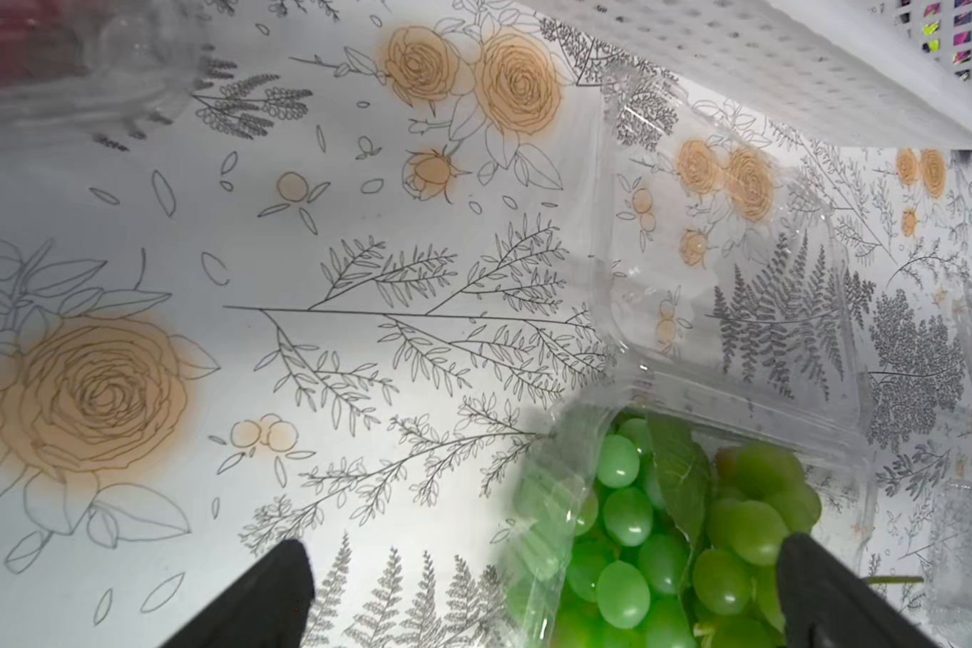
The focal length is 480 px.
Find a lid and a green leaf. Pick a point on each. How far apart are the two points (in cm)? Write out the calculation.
Lid: pixel (723, 274), depth ≈ 25.9 cm
Green leaf: pixel (689, 512), depth ≈ 17.8 cm
Offset in the image plane ≈ 9.5 cm
Depth offset = 25.9 - 17.8 = 8.1 cm
Straight-line distance = sqrt(offset in the image plane^2 + depth offset^2) = sqrt(9.5^2 + 8.1^2) = 12.5 cm
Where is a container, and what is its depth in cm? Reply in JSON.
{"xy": [24, 27], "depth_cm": 9.4}
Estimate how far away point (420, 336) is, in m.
0.180
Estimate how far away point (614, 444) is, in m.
0.190
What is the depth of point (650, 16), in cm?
17.5
